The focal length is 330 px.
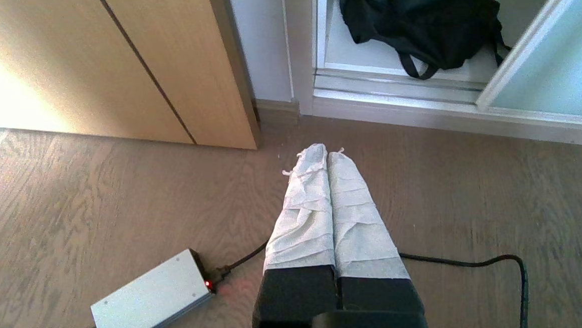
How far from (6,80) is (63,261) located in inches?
15.72

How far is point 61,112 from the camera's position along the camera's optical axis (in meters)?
0.75

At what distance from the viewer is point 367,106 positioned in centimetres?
79.9

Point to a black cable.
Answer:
(473, 263)

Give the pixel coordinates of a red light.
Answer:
[208, 283]

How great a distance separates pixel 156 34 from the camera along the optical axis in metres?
0.49

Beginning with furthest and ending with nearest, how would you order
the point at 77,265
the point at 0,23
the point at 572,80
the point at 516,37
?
1. the point at 516,37
2. the point at 77,265
3. the point at 572,80
4. the point at 0,23

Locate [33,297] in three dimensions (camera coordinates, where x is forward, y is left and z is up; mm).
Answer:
(695, 559, -290)

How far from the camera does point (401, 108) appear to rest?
0.79 metres

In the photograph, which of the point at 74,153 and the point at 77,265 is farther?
the point at 74,153

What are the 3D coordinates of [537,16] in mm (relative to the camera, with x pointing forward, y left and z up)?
(542, -413, 247)

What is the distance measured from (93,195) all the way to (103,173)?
6.0 cm

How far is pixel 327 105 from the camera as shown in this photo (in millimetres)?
819

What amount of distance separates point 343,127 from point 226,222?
376 mm

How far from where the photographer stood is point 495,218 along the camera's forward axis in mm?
714

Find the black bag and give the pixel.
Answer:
[417,22]

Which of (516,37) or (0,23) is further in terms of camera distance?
(516,37)

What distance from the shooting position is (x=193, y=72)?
1.849ft

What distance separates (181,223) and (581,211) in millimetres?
903

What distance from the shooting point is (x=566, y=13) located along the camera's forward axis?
1.727 feet
